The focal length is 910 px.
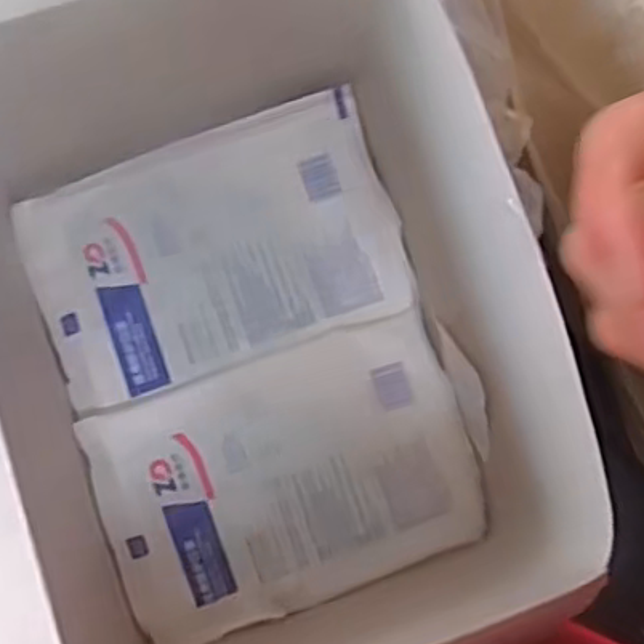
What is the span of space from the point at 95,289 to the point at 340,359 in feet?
0.445

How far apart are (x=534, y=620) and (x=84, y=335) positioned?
27.0 centimetres

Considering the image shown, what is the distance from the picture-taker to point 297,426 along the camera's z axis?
47.2 cm

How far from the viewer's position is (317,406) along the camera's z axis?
0.475m

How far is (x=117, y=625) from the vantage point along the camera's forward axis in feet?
1.514

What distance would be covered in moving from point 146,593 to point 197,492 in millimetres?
57

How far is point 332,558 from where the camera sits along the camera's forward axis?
475 millimetres

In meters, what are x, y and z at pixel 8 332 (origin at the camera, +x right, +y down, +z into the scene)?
(-0.163, 0.005, 0.469)

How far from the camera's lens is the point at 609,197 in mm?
197

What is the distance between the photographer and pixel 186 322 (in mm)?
483

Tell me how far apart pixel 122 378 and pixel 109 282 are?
0.172ft

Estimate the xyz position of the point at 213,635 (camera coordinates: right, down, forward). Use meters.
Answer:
(-0.056, 0.161, 0.462)

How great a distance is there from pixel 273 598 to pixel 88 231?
21.6cm

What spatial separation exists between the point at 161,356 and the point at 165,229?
0.223 ft

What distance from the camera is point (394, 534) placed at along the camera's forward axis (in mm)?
480

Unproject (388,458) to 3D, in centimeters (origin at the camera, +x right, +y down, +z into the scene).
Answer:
(3.5, 7.3, 48.0)

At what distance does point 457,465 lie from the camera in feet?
1.589

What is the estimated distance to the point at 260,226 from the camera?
1.616 ft
